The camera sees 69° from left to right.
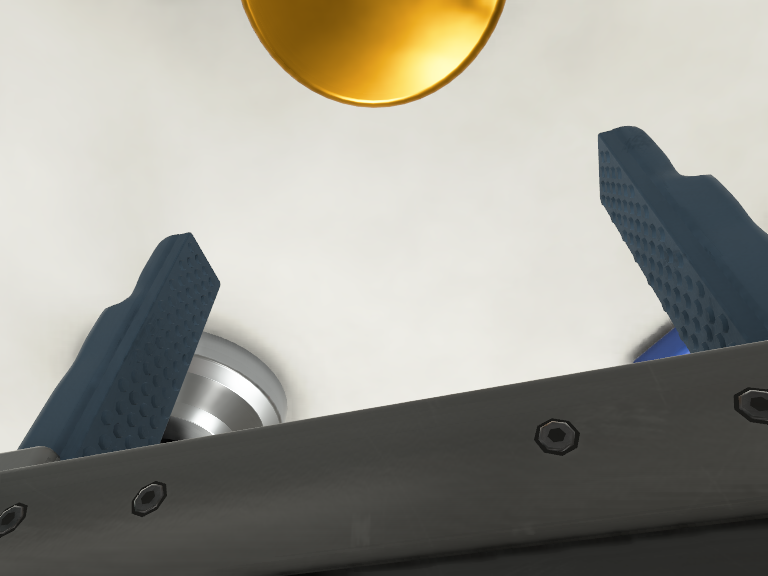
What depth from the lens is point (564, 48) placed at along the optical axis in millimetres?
260

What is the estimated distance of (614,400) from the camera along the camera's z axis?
0.063 metres

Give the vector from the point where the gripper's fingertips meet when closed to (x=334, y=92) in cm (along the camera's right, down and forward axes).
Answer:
(-1.8, -4.6, 3.3)

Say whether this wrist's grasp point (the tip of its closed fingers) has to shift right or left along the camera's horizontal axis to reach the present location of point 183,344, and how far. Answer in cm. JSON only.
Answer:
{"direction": "left", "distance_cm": 5.3}

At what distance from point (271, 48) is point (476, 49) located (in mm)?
66

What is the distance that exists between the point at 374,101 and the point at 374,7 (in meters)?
0.029

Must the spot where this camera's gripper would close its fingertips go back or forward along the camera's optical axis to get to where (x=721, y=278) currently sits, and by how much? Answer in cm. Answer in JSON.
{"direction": "back", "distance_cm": 6.3}

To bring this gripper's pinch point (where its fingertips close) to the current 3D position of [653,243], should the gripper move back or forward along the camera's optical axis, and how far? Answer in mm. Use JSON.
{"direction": "back", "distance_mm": 41}

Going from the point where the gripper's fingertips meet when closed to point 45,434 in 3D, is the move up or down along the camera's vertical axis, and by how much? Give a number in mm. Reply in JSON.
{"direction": "down", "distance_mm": 48}

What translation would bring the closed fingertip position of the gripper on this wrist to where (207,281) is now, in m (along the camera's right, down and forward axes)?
(-0.053, 0.018, 0.007)

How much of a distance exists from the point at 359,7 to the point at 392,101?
31 mm

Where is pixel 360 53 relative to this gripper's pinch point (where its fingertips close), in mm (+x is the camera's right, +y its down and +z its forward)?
(-9, -55, 25)

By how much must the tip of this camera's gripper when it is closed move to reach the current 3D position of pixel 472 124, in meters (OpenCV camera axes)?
(0.043, -0.063, 0.130)

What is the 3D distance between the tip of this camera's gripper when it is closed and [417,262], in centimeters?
18.5

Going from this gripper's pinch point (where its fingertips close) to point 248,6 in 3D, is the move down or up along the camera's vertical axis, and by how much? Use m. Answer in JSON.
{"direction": "up", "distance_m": 0.066}

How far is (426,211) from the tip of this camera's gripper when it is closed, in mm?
165

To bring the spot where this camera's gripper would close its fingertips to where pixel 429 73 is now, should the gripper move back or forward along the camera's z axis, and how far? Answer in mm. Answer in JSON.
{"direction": "forward", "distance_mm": 29}

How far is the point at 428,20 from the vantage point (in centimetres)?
17.2

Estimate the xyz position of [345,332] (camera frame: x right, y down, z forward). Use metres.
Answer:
(-0.026, 0.030, 0.374)

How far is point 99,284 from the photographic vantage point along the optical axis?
35.0cm
